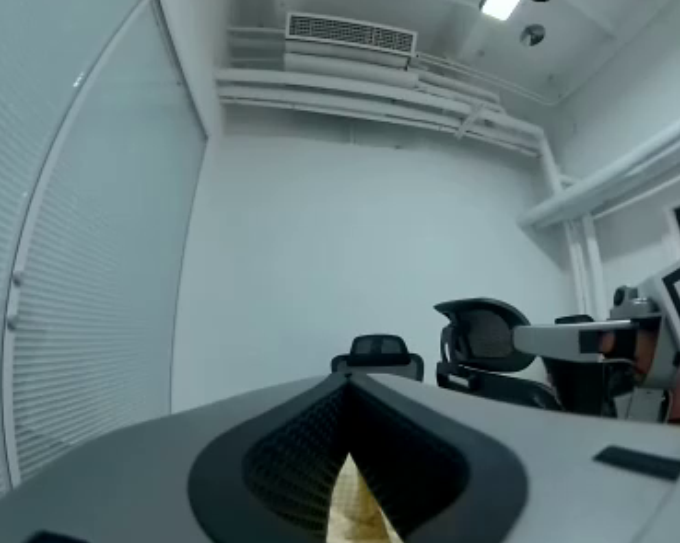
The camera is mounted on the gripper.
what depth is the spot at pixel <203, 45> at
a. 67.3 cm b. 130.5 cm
b. 130.5 cm
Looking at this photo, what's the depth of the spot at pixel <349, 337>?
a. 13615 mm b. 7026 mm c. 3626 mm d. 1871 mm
d. 1871 mm
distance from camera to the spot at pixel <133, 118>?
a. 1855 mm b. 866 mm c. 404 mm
b. 866 mm
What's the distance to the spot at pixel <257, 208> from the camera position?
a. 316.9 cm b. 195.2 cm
b. 195.2 cm
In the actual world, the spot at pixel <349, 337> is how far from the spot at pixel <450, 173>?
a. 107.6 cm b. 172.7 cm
b. 172.7 cm
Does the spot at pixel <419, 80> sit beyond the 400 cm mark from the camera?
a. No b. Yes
a. No
